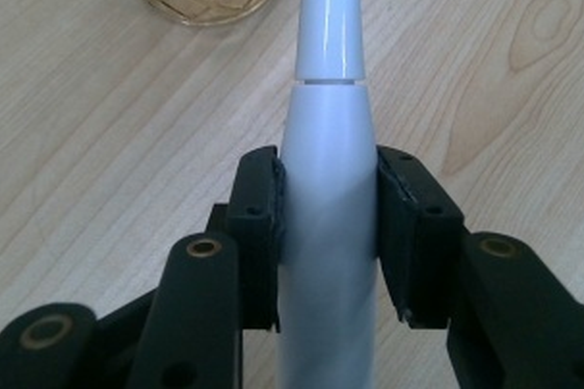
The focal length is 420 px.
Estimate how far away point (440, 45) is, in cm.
18.3
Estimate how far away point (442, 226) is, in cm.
7.3
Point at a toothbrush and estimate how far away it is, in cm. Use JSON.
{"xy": [328, 270], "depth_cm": 9.0}
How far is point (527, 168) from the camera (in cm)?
17.2
